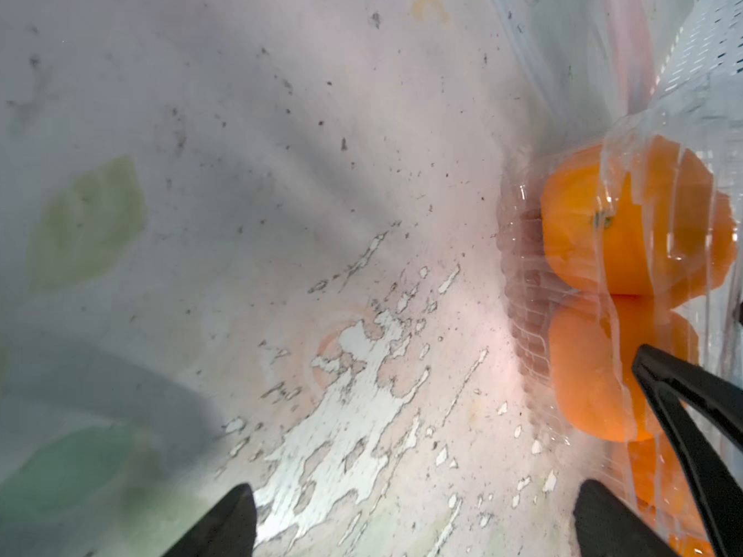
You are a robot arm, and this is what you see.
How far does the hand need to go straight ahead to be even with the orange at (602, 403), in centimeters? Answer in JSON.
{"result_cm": 6.3}

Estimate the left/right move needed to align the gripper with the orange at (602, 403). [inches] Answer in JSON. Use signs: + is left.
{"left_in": -3.3}

